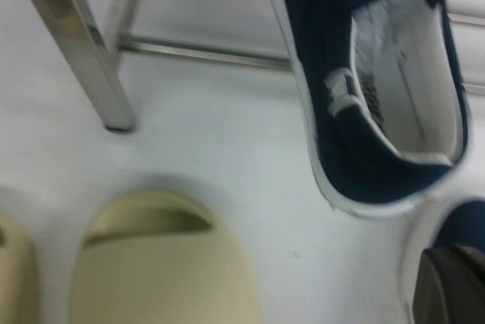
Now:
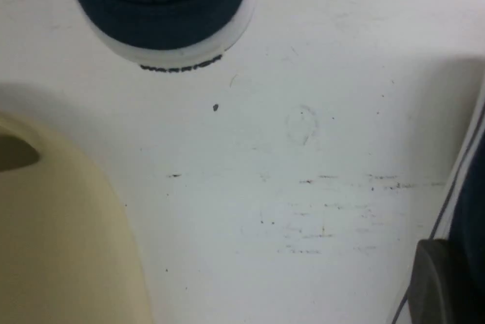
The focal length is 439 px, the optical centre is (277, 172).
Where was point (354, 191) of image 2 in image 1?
hidden
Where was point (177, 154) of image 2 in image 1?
[296, 238]
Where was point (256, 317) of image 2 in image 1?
out of view
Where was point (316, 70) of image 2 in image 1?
hidden
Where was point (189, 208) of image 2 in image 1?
[303, 283]
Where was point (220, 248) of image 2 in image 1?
[327, 320]
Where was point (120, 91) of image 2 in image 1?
[258, 187]
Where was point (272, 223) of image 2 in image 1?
[369, 302]
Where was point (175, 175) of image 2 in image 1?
[294, 255]
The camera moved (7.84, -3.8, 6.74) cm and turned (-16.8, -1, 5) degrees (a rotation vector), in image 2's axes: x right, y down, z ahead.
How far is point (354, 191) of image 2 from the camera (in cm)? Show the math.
In image 1: hidden, so can't triangulate
Depth ≈ 26.3 cm
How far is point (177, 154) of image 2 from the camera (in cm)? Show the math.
In image 1: (296, 238)
Lens distortion: small
With the camera's turn undone = (296, 238) rotated by (16.8, 1, -5) degrees = (304, 106)
Shift in x = 304 - 177 = 127 px
Pixels from centre = 304 - 277 = 27 px
Depth = (focal length * move right - pixels from centre * move ahead) / shift = (439 * 7.84 - 27 * 6.74) / 127 = (3441.76 - 181.98) / 127 = 3259.78 / 127 = 25.7 cm
